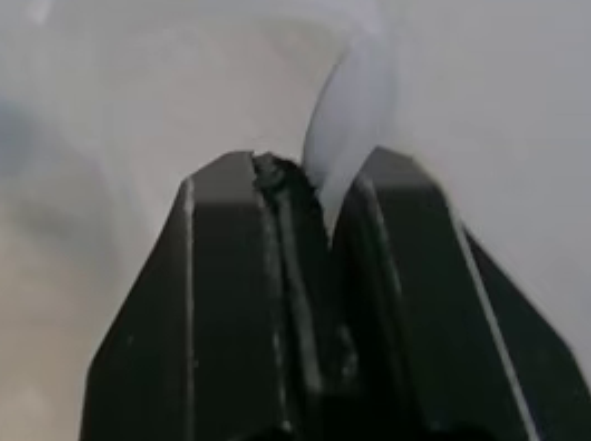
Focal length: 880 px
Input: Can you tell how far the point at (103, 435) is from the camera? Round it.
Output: 0.06 meters
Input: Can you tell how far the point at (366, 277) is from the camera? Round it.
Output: 0.07 meters
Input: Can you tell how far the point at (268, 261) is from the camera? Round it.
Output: 0.07 meters
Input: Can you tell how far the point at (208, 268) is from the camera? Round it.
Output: 0.07 meters
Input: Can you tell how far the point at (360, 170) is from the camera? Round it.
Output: 0.08 meters
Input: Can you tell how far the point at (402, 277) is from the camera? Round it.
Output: 0.07 meters
